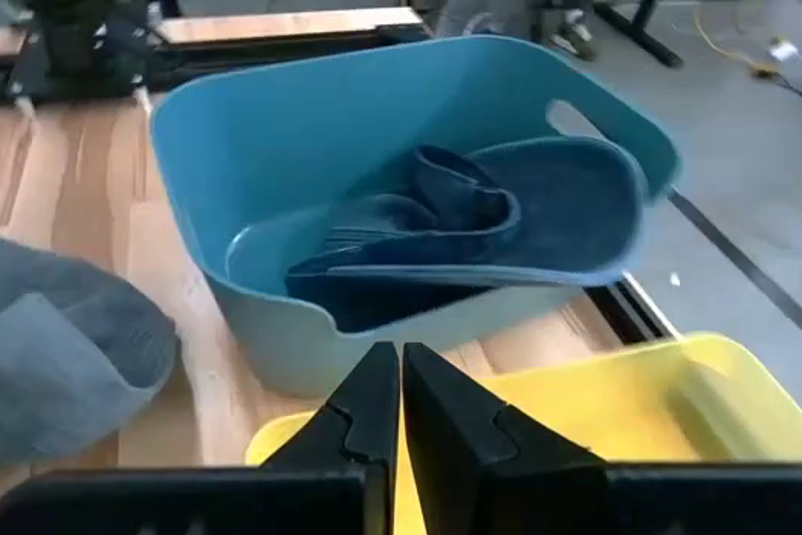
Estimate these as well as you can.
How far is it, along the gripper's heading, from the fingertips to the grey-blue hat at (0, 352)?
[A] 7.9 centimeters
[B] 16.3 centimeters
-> A
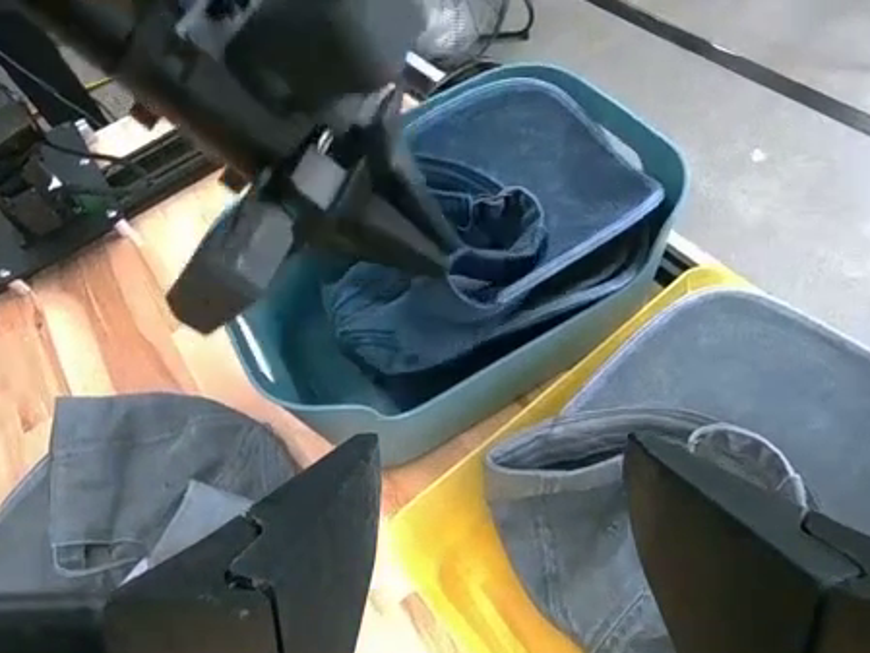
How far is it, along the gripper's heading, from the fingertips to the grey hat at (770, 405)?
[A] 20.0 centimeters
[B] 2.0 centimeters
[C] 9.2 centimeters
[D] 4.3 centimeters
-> A
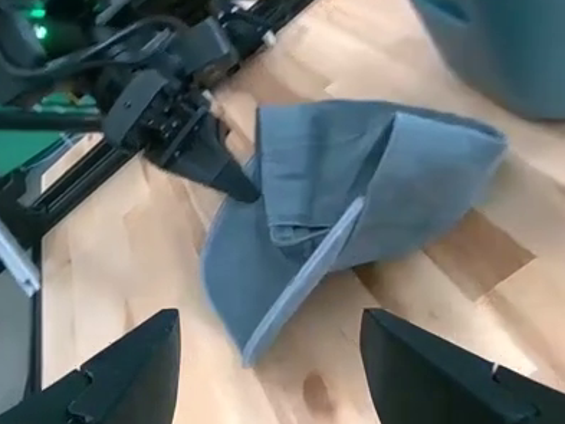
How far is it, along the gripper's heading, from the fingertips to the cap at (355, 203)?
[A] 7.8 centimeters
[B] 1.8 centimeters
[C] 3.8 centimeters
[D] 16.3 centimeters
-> D
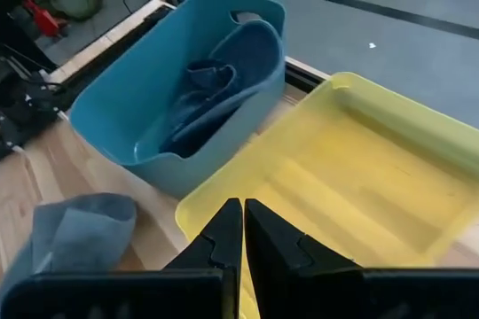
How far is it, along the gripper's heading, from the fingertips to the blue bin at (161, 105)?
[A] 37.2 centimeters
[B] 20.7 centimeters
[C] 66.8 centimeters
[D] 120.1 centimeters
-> A
